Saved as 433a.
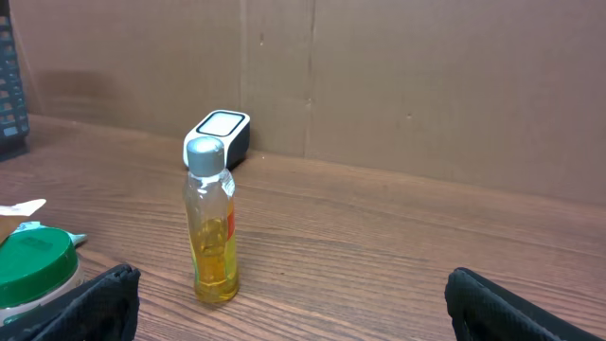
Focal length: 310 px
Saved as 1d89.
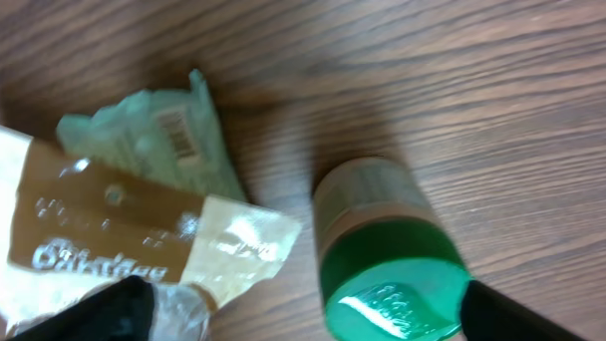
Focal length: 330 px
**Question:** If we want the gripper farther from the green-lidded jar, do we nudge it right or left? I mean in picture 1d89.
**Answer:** left

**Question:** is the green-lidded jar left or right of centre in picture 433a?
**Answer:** left

